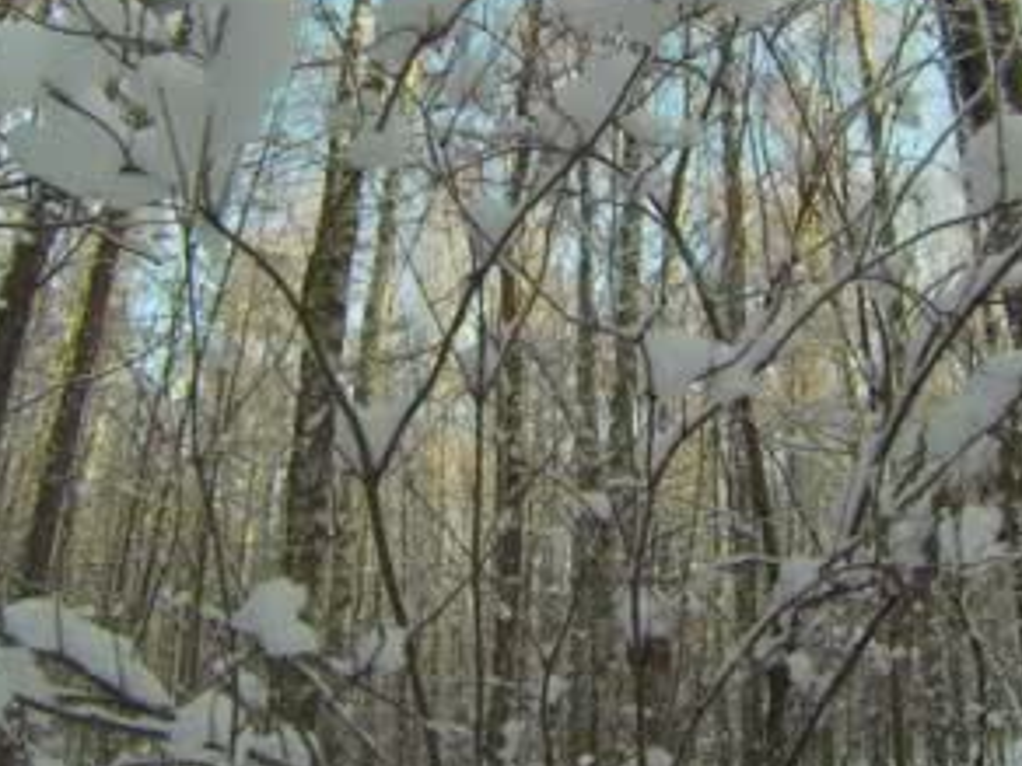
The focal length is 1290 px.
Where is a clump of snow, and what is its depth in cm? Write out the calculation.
Position in the image: (82, 648)
Edges: (5, 606), (169, 697)
Size in the image = √((169 - 5)² + (697 - 606)²) = 188 px
Real size ≈ 15.0 cm
Depth = focal length × real size / size in the image = 1290 × 15.0 / 188 = 102.9 cm
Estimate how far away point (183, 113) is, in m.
0.818
